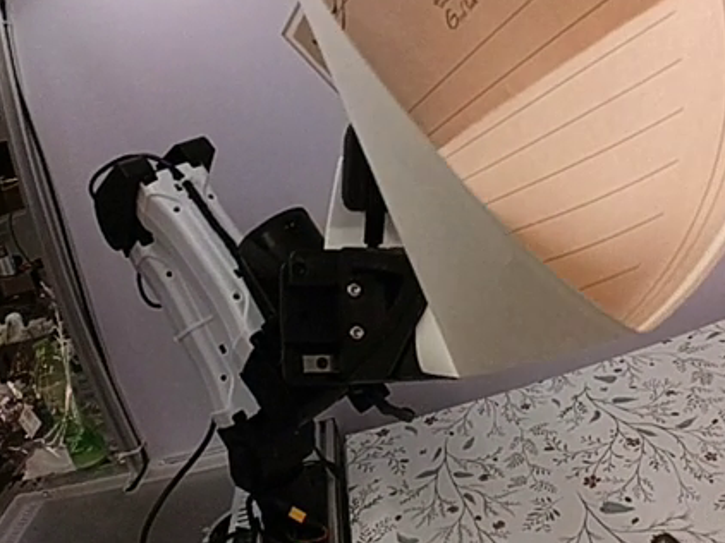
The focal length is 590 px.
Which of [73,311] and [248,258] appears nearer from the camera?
[248,258]

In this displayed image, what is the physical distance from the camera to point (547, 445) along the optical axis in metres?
0.607

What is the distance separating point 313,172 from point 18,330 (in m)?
0.849

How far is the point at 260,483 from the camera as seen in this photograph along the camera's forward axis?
0.533 metres

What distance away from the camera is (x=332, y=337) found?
0.295 metres

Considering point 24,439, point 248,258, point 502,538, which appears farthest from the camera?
point 24,439

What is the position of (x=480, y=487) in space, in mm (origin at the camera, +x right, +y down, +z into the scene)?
(120, 226, 575)

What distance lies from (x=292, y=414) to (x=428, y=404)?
1.330 ft

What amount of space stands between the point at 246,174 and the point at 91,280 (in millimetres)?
260

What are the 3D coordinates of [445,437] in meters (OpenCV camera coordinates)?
(0.099, 0.201, 0.687)

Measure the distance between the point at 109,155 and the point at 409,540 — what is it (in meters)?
0.580

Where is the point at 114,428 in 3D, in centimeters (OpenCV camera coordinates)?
(-36.2, 22.4, 77.9)

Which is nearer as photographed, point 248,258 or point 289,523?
point 248,258

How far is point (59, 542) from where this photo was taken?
2.118 ft

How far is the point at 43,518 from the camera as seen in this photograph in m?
0.709

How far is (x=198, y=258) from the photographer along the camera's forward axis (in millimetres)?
447

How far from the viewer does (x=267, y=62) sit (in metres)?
0.687

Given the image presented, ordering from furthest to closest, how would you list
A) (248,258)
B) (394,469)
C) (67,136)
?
(67,136) → (394,469) → (248,258)

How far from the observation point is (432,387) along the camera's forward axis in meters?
0.787

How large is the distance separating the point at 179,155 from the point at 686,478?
557mm

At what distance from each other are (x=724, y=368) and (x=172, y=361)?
28.61 inches

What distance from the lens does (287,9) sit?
2.201 feet

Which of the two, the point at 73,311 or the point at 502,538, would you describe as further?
the point at 73,311
